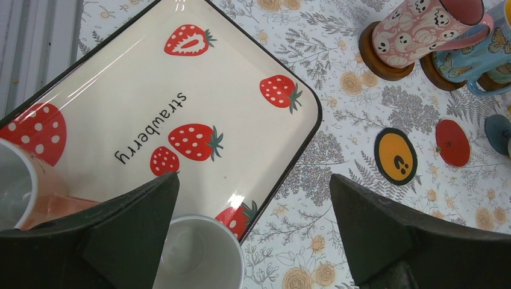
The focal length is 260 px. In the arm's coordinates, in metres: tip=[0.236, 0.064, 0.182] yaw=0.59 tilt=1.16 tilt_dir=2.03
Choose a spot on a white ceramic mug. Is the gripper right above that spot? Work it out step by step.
White ceramic mug: at (201, 261)
Where the gripper would land: (214, 200)
Gap right in the image: about -0.012 m
Gap up in the image: about -0.066 m
Image right, in the arm's axes = (cos(yaw), sin(yaw)) = (cos(0.59), sin(0.59)) = (0.831, 0.556)
Image up, in the arm's axes = (-sin(yaw), cos(yaw)) = (-0.556, 0.831)
Move = gap right * image right + gap up * image up = -0.012 * (0.831, 0.556) + (-0.066) * (-0.556, 0.831) = (0.027, -0.062) m
Target = tip + move = (0.236, 0.064) + (0.027, -0.062) = (0.263, 0.002) m
Distance to move = sqrt(0.027^2 + (-0.062)^2) = 0.068 m
Lined up (within 0.02 m)? 0.068 >= 0.02, so no
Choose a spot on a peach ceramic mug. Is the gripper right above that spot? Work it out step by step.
Peach ceramic mug: at (36, 201)
Where the gripper would land: (214, 200)
Gap right in the image: about -0.133 m
Gap up in the image: about -0.011 m
Image right, in the arm's axes = (cos(yaw), sin(yaw)) = (cos(0.59), sin(0.59)) = (0.831, 0.556)
Image up, in the arm's axes = (-sin(yaw), cos(yaw)) = (-0.556, 0.831)
Move = gap right * image right + gap up * image up = -0.133 * (0.831, 0.556) + (-0.011) * (-0.556, 0.831) = (-0.104, -0.083) m
Target = tip + move = (0.236, 0.064) + (-0.104, -0.083) = (0.132, -0.019) m
Distance to move = sqrt((-0.104)^2 + (-0.083)^2) = 0.133 m
Lined up (within 0.02 m)? 0.133 >= 0.02, so no
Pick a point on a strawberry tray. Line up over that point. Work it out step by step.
Strawberry tray: at (178, 100)
Where the gripper would land: (214, 200)
Gap right in the image: about -0.050 m
Gap up in the image: about 0.119 m
Image right, in the arm's axes = (cos(yaw), sin(yaw)) = (cos(0.59), sin(0.59)) = (0.831, 0.556)
Image up, in the arm's axes = (-sin(yaw), cos(yaw)) = (-0.556, 0.831)
Move = gap right * image right + gap up * image up = -0.050 * (0.831, 0.556) + 0.119 * (-0.556, 0.831) = (-0.108, 0.071) m
Target = tip + move = (0.236, 0.064) + (-0.108, 0.071) = (0.128, 0.135) m
Distance to move = sqrt((-0.108)^2 + 0.071^2) = 0.129 m
Lined up already (within 0.02 m)? 0.129 >= 0.02, so no
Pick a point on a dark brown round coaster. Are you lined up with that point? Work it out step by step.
Dark brown round coaster: at (391, 73)
Where the gripper would land: (214, 200)
Gap right in the image: about 0.283 m
Gap up in the image: about 0.211 m
Image right, in the arm's axes = (cos(yaw), sin(yaw)) = (cos(0.59), sin(0.59)) = (0.831, 0.556)
Image up, in the arm's axes = (-sin(yaw), cos(yaw)) = (-0.556, 0.831)
Move = gap right * image right + gap up * image up = 0.283 * (0.831, 0.556) + 0.211 * (-0.556, 0.831) = (0.118, 0.333) m
Target = tip + move = (0.236, 0.064) + (0.118, 0.333) = (0.354, 0.397) m
Distance to move = sqrt(0.118^2 + 0.333^2) = 0.353 m
Lined up (within 0.02 m)? 0.353 >= 0.02, so no
